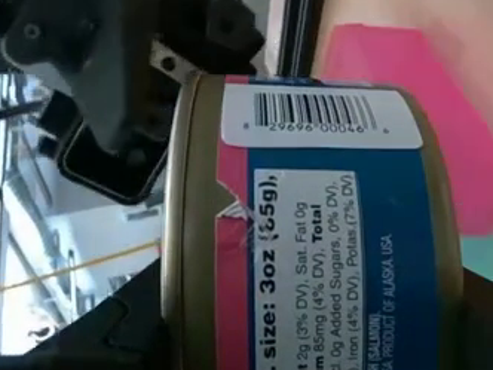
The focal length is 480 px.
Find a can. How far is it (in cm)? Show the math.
Position in the image: (314, 272)
Endpoints: (164, 251), (459, 259)
Size in pixels = √((459 − 164)² + (259 − 251)²) = 295 px
Real size ≈ 4.4 cm
Depth = focal length × real size ÷ size in pixels = 480 × 4.4 ÷ 295 = 7.2 cm
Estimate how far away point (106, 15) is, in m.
0.147
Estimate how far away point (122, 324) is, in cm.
6.6
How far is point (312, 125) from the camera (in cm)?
7.9
